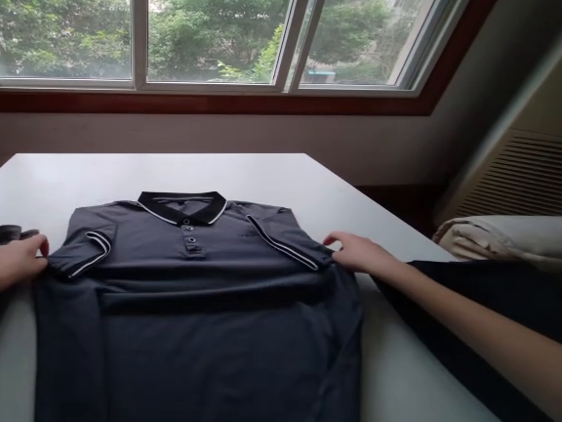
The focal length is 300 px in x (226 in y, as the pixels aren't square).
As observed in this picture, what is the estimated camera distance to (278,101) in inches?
64.34

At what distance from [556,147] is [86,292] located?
85.42 inches

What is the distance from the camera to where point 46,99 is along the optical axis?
107.2cm

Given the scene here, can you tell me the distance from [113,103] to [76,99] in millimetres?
178

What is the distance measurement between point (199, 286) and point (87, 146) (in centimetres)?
127.6

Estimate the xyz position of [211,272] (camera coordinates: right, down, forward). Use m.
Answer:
(-0.104, 0.120, 0.484)

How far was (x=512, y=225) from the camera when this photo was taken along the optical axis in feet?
4.43

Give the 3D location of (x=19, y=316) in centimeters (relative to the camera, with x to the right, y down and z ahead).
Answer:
(-32.5, 18.7, 35.0)

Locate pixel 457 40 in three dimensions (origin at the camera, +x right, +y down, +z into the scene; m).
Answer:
(0.871, -1.155, 1.741)

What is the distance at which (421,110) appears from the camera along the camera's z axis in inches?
82.70

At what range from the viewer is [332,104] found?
1.83m

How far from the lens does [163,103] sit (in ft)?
4.38

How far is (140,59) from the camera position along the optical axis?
1085mm

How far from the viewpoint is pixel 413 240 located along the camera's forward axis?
2.225ft

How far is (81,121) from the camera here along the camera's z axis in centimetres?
121.8

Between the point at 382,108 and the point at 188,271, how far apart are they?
75.24 inches
